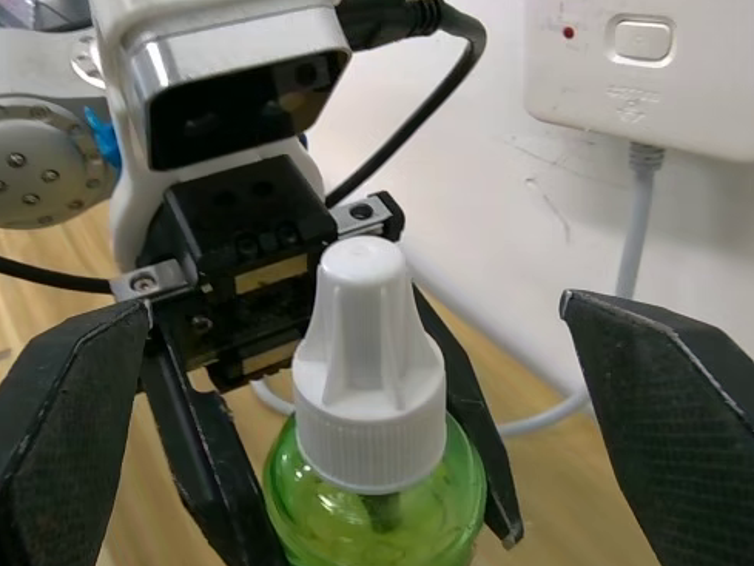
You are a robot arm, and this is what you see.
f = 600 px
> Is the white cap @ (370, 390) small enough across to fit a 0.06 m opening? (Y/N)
Y
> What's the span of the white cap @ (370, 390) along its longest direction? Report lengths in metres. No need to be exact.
0.04 m
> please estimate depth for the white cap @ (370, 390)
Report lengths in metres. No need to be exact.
0.10 m
